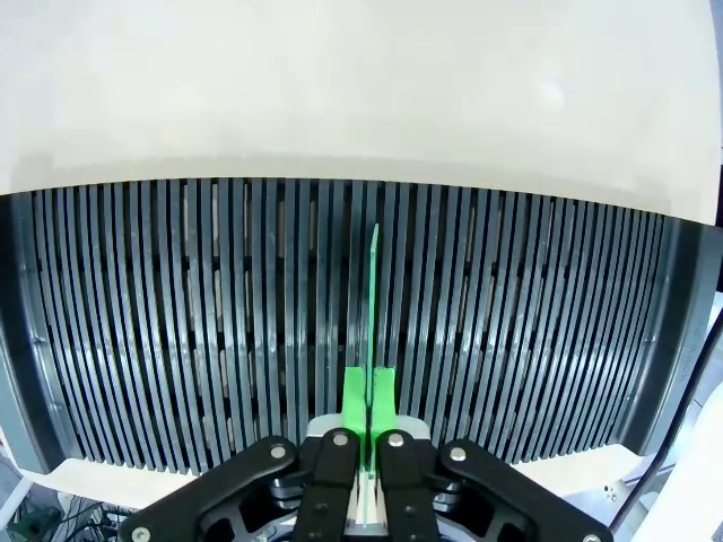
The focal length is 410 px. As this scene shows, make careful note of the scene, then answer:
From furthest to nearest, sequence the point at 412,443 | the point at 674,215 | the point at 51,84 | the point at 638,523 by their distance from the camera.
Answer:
the point at 638,523, the point at 674,215, the point at 51,84, the point at 412,443

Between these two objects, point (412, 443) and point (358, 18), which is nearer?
point (412, 443)

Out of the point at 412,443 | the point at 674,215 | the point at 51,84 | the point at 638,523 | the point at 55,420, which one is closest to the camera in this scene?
the point at 412,443

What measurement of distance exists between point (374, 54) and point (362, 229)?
96 millimetres

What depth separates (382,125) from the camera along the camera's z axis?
0.203m

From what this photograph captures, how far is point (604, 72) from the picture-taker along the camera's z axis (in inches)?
8.09

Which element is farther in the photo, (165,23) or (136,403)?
(136,403)

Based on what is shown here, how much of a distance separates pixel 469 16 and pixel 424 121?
2.83 inches

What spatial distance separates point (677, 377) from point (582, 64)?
0.741 feet

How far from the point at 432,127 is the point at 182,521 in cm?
20.7

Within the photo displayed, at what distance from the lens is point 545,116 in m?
0.210

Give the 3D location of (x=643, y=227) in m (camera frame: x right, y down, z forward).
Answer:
(0.179, -0.035, 0.212)

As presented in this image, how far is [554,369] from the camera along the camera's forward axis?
0.228 m

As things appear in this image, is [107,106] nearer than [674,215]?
Yes

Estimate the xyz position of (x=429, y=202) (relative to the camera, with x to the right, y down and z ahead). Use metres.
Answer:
(0.034, -0.039, 0.197)

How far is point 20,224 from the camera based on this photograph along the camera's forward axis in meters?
0.166

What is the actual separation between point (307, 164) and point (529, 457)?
0.239 meters

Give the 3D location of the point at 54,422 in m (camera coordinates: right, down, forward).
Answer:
(-0.199, 0.092, 0.196)

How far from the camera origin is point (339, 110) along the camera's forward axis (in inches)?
7.81

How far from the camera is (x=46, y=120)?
0.175m

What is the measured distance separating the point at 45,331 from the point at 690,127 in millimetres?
468

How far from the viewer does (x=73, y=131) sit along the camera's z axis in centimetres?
18.0

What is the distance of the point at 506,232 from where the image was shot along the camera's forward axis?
202mm
